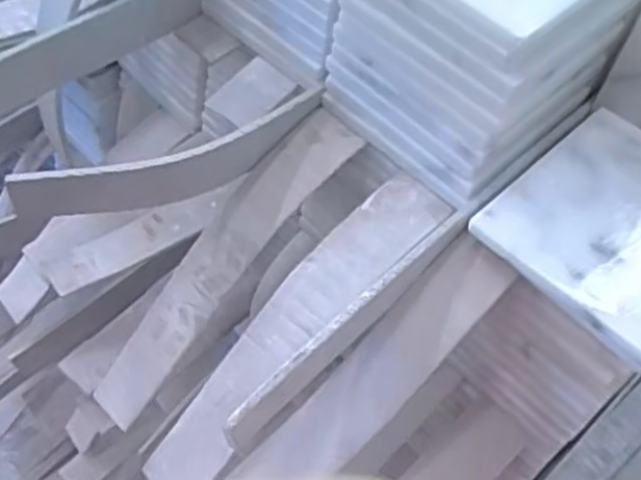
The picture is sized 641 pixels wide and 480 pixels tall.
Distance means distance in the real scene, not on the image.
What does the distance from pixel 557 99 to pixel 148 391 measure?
284mm

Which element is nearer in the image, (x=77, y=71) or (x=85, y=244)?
(x=77, y=71)

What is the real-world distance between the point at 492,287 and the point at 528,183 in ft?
0.175

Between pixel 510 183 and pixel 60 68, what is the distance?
0.831 feet

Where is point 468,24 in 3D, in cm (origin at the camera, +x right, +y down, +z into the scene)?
(6.2, -9.1, 31.2)

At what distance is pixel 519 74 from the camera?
315mm

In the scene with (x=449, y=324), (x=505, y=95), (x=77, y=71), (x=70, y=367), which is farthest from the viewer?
(x=70, y=367)

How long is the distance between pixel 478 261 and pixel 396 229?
43mm

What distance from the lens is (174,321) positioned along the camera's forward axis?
0.426 m

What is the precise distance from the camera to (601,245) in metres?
0.339

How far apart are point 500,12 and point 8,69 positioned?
246mm

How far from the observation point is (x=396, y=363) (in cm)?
36.2

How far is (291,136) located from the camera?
405 millimetres

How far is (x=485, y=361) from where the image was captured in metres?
0.416

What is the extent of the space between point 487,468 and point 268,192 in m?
0.204

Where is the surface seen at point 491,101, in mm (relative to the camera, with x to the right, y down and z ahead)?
(74, -60, 323)

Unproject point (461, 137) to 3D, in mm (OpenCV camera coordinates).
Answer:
(66, -48, 347)

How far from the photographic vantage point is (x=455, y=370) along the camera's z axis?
436 millimetres

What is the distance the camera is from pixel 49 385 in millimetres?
787

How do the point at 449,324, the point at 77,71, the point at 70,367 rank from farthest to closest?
the point at 70,367 > the point at 77,71 > the point at 449,324

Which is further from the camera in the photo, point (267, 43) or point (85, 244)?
point (85, 244)

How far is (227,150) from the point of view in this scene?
381 mm
